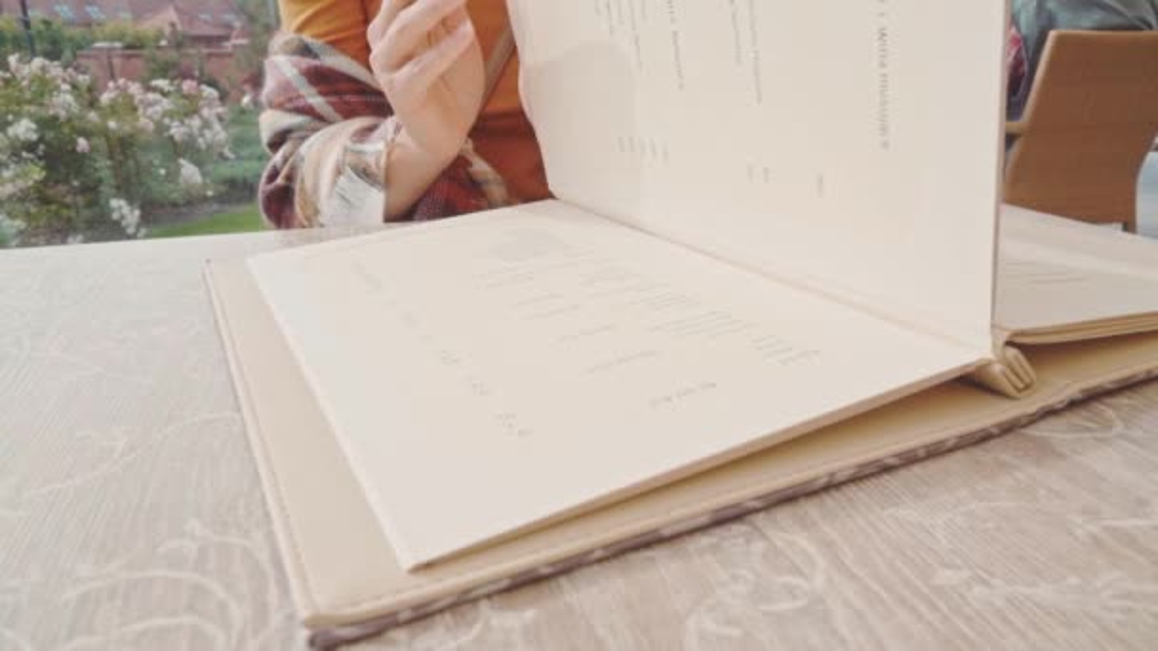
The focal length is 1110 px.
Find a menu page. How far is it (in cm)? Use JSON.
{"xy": [559, 368], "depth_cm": 37.9}
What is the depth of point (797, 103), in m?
0.418
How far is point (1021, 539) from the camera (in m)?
0.322
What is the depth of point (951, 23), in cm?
35.7
